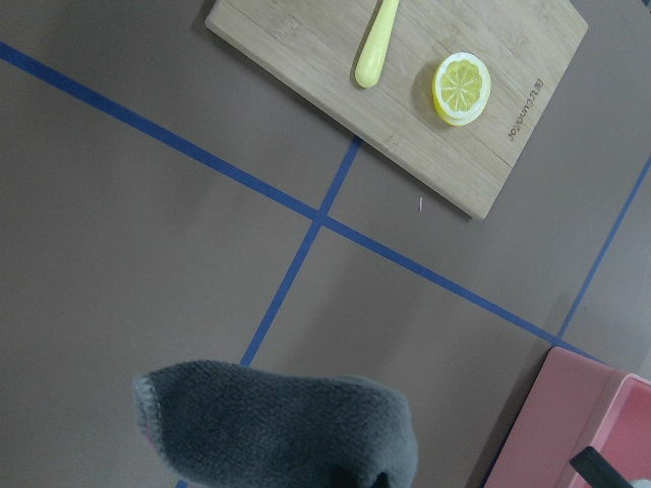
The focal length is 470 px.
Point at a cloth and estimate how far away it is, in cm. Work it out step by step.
Pixel: (231, 426)
Edge pixels: (138, 424), (411, 424)
Size in pixels = 411 - 138 = 273 px
Actual size ≈ 10.1 cm
Distance = focal length * actual size / size in pixels = 470 * 10.1 / 273 = 17.4 cm
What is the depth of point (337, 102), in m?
0.401
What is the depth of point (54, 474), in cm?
38.6
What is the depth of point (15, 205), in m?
0.333
